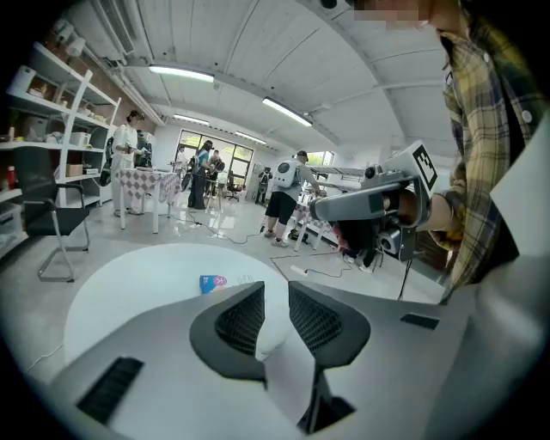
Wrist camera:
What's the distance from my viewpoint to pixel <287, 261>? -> approx. 177.9 cm
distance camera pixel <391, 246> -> approx. 13.2 cm
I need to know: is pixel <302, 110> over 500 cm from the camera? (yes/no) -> no
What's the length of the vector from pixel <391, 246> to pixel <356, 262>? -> approx. 270.0 cm
